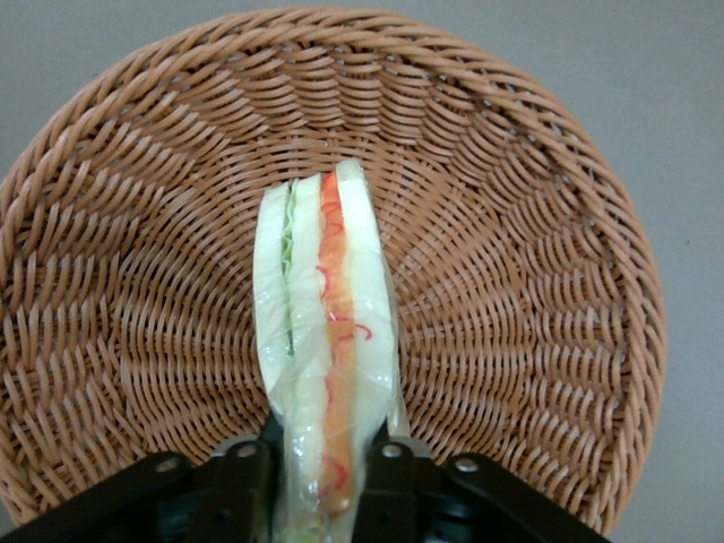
Looking at this photo, what's the depth of the point at x=591, y=180 (inches)? No need to be exact. Answer: 7 inches.
Report the depth value at the point at x=183, y=428. In inches, please. No need to be exact. Answer: 9 inches.
What's the distance between the sandwich at x=322, y=341 and the point at x=270, y=517 (inches)? No need to be exact. Answer: 2 inches.
Estimate the real-world distance between the point at x=183, y=428 and the point at x=479, y=190. In inches, please. No need to be exact. Answer: 8 inches.
Which is nearer to us in this shot, the point at x=270, y=517 or the sandwich at x=322, y=341? Answer: The point at x=270, y=517.
